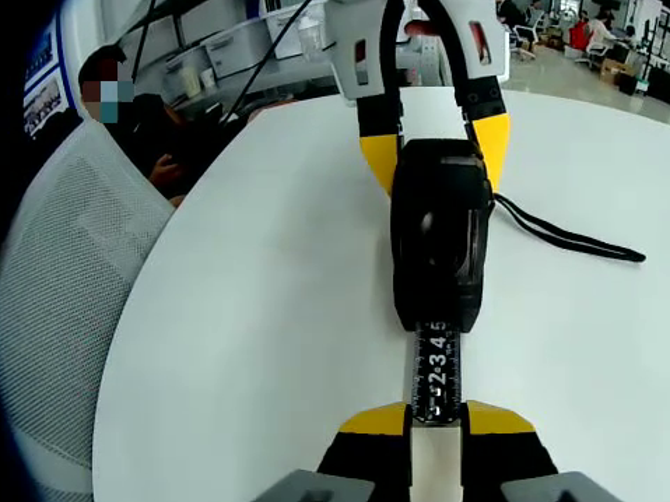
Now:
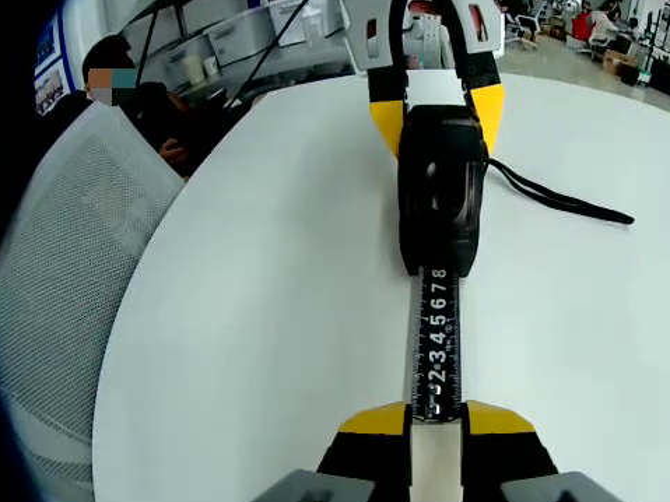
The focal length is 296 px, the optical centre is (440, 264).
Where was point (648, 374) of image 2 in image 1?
[653, 419]
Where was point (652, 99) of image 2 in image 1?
[650, 109]
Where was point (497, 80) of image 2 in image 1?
[502, 109]
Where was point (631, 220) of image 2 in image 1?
[642, 257]
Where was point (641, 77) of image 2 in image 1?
[639, 86]
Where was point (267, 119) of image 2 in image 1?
[261, 139]
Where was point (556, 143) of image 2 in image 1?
[560, 168]
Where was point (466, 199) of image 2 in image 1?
[468, 251]
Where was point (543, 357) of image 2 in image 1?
[548, 410]
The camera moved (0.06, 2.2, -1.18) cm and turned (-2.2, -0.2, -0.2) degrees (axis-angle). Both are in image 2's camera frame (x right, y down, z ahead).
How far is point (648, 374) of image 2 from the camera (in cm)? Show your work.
Same point in image 1: (653, 419)
Lens distortion: too large to triangulate
Estimated depth ≈ 14.5 cm
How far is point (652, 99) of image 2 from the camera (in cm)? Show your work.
Same point in image 1: (650, 109)
Lens distortion: too large to triangulate
Estimated depth ≈ 267.8 cm
